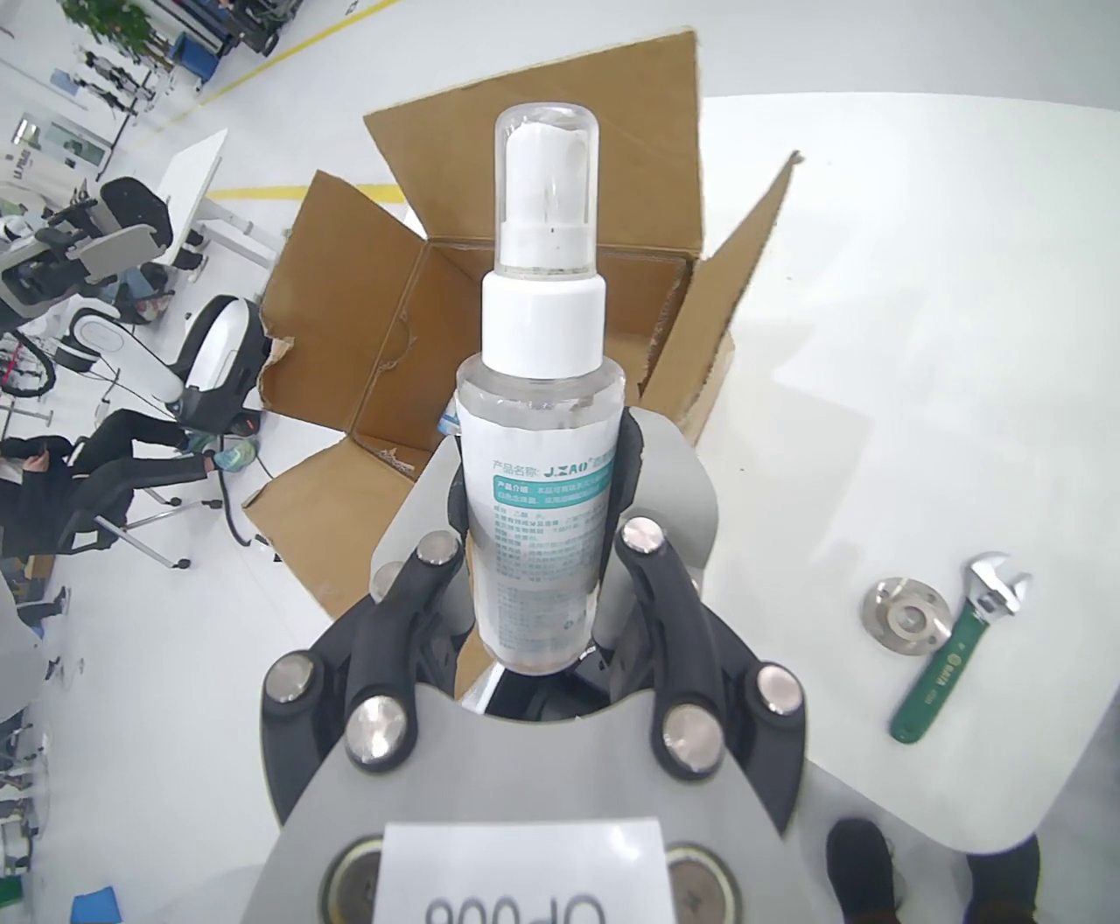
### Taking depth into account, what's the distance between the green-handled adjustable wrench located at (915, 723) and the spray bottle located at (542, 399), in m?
0.395 m

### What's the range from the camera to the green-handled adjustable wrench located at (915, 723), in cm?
27.8 cm

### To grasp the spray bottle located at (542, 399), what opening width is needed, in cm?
3.8 cm

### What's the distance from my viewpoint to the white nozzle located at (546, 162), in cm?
7.6 cm

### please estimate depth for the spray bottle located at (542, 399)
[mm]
87 mm

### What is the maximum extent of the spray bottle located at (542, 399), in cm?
13.8 cm

